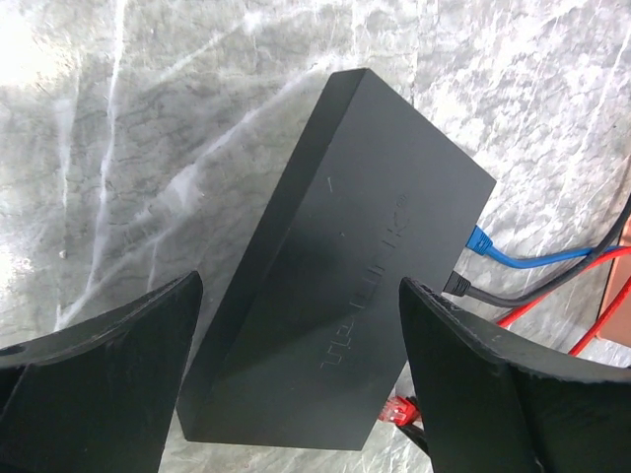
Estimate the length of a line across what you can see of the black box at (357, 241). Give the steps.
Real span ≈ 15.8 cm
Opposite edges: (257, 445), (420, 114)
Span in the image = √((420 − 257)² + (445 − 114)²) = 369 px
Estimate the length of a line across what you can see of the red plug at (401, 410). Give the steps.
Real span ≈ 1.6 cm
Opposite edges: (395, 424), (407, 400)
Span in the image = √((407 − 395)² + (424 − 400)²) = 27 px
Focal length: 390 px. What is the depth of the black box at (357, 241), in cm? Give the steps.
Distance from the camera = focal length × real span ÷ span in the image = 390 × 15.8 ÷ 369 = 16.7 cm
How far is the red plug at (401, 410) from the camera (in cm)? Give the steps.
Distance from the camera = focal length × real span ÷ span in the image = 390 × 1.6 ÷ 27 = 23.1 cm
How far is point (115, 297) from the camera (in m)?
0.145
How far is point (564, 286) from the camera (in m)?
0.318
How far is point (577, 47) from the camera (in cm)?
24.0
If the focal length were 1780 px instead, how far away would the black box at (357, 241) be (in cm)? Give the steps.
Distance from the camera = focal length × real span ÷ span in the image = 1780 × 15.8 ÷ 369 = 76.2 cm
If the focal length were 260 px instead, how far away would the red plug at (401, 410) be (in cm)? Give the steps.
Distance from the camera = focal length × real span ÷ span in the image = 260 × 1.6 ÷ 27 = 15.4 cm
